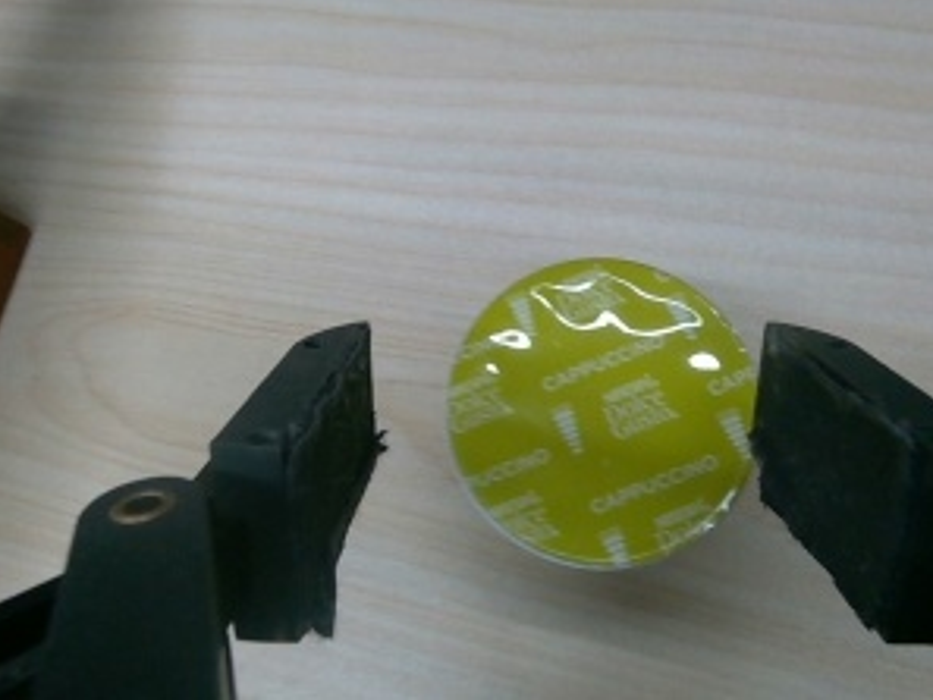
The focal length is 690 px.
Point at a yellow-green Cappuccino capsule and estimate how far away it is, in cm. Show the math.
Position in the image: (604, 371)
Edge pixels: (601, 258), (601, 566)
Size in pixels = 566 - 258 = 308 px
Physical size ≈ 5.3 cm
Distance from the camera = focal length × physical size / size in pixels = 690 × 5.3 / 308 = 11.9 cm
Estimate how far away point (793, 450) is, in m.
0.09
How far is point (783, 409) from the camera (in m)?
0.09
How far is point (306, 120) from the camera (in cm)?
18.1
